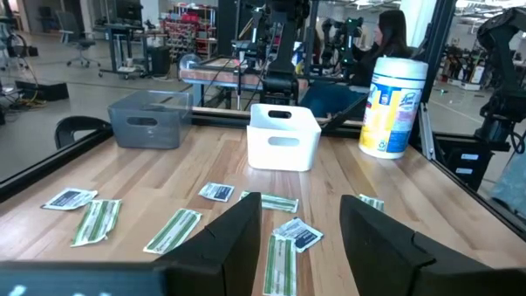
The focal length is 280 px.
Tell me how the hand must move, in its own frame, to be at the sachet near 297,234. 1.1 cm to the right, 16.3 cm down, 22.0 cm forward
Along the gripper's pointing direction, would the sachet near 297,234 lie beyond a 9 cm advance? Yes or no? Yes
